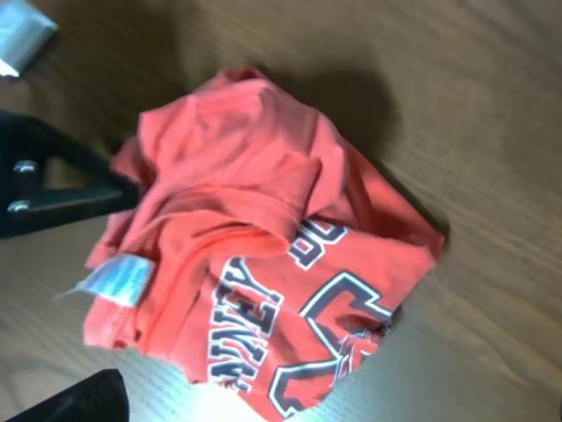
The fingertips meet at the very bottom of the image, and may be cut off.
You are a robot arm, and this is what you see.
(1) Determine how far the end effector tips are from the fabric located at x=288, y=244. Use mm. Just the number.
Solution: 177
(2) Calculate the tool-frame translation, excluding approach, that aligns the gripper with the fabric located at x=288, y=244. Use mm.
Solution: 33 to the left, 41 down
